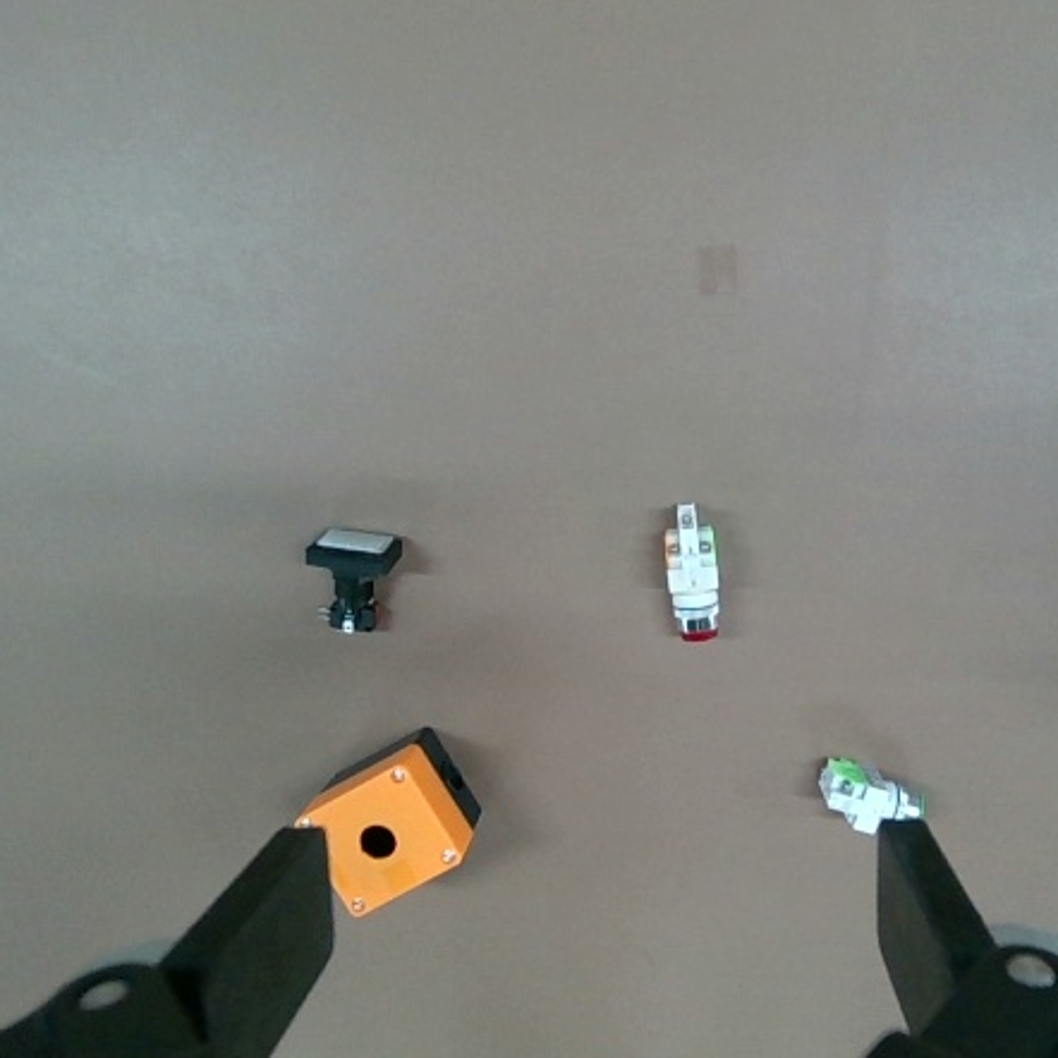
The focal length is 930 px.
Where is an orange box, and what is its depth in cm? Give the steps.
Pixel: (398, 812)
Edges: (359, 764), (426, 880)
Span in the image = sqrt((426 - 359)**2 + (880 - 764)**2) = 134 px
True span ~ 8.0 cm
Depth = focal length * true span / span in the image = 930 * 8.0 / 134 = 55.5 cm
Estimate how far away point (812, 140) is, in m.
0.551
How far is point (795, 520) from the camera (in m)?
0.583
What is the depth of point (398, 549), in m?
0.583
